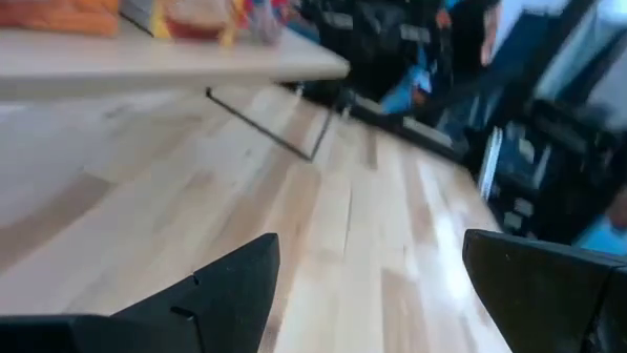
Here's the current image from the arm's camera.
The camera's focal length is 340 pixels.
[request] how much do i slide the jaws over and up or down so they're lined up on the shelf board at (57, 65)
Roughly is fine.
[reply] left by 13 cm, up by 6 cm
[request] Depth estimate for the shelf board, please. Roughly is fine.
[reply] 15 cm
